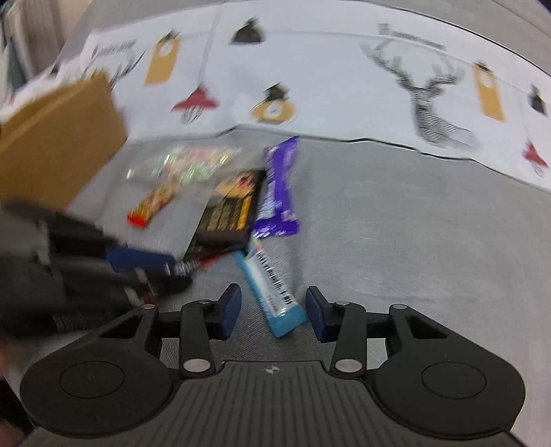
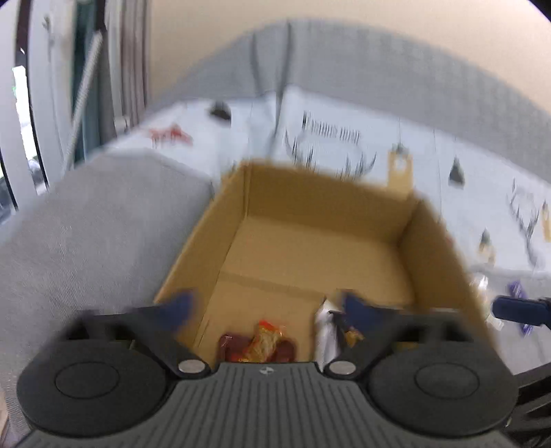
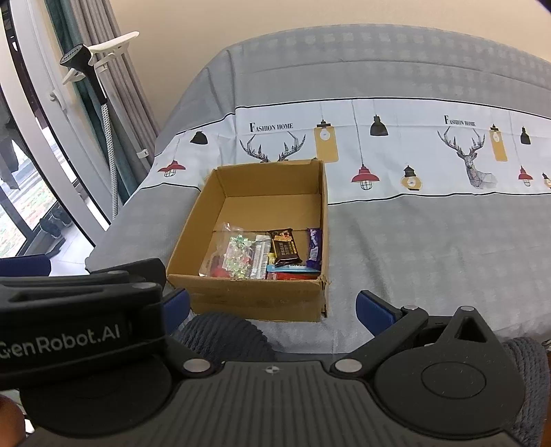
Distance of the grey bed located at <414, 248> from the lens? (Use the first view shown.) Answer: 19 centimetres
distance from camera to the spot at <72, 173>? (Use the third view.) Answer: 94 centimetres
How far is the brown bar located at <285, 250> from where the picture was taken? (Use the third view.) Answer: 53 centimetres
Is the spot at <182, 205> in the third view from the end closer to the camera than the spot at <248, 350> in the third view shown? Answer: yes
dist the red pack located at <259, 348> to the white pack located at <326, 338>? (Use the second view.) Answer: 7 centimetres
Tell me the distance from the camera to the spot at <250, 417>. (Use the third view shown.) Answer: 4 centimetres
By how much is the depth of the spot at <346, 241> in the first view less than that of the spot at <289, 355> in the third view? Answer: 23 centimetres
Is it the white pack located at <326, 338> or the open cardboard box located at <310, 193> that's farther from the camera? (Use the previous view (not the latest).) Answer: the open cardboard box
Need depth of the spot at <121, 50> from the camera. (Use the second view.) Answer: 55 centimetres
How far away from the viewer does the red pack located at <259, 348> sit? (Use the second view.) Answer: 23 centimetres
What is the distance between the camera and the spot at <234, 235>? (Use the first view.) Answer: 19 centimetres
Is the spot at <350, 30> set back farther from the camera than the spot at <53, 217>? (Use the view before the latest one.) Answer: yes
